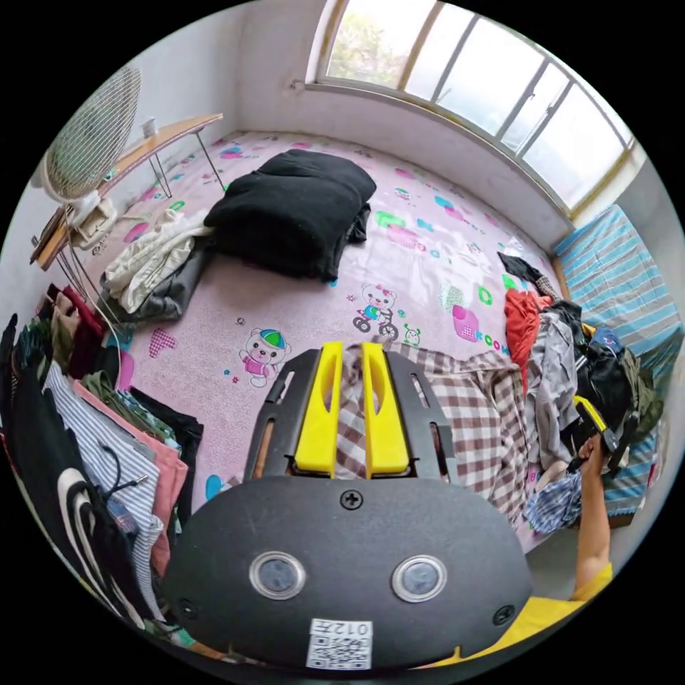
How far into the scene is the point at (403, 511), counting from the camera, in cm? 4.4 centimetres
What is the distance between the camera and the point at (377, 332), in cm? 48.9 centimetres
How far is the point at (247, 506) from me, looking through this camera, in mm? 43 millimetres
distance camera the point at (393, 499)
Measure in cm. 4.7 centimetres
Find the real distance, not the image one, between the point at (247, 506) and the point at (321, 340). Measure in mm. 414 millimetres
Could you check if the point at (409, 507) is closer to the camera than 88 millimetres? yes
